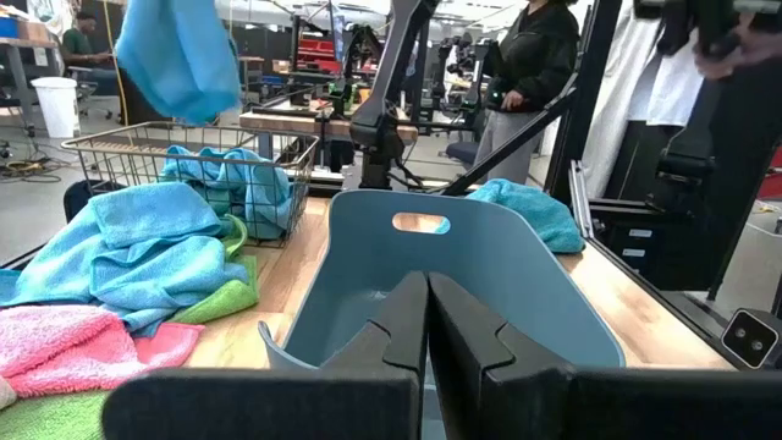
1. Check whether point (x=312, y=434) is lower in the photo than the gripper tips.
Yes.
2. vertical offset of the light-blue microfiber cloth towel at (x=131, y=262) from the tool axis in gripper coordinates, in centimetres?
Down by 11.9 cm.
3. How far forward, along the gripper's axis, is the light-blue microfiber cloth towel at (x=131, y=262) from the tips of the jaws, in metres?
0.267 m.
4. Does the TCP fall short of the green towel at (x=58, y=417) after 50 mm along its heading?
Yes.
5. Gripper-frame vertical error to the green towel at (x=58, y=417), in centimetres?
Down by 13.1 cm.
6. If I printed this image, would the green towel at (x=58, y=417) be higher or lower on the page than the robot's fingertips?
Lower.
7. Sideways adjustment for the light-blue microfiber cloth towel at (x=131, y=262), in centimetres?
Left by 28.0 cm.
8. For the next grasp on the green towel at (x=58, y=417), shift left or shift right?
Left.
